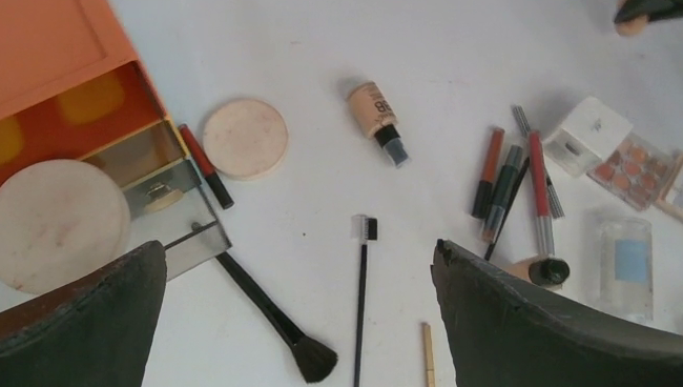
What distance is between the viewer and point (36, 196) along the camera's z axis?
27.1 centimetres

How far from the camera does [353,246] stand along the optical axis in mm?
452

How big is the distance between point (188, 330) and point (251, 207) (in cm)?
13.3

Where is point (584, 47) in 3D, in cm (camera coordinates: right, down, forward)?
(28.6, -17.2, 56.0)

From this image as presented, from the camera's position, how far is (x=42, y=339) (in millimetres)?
75

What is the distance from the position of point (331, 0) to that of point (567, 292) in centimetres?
41.5

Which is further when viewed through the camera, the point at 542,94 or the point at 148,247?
the point at 542,94

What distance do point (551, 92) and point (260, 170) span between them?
1.125 feet

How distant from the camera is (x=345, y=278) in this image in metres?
0.442

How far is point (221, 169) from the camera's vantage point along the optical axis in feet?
1.482

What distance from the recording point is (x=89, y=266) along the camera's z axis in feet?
0.860

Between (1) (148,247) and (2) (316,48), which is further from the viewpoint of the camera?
(2) (316,48)

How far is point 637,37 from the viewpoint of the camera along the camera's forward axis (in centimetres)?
57.1

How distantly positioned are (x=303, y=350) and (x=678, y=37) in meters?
0.574

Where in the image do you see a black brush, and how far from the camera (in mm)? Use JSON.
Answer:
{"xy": [270, 309], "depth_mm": 416}

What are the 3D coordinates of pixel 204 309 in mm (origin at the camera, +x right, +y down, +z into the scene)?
(-131, 110, 417)

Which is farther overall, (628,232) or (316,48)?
(316,48)

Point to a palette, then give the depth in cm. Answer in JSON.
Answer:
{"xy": [635, 165], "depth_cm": 50.6}

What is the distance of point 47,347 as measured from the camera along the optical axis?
7.6 centimetres

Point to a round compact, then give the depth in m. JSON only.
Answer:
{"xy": [245, 138], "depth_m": 0.466}
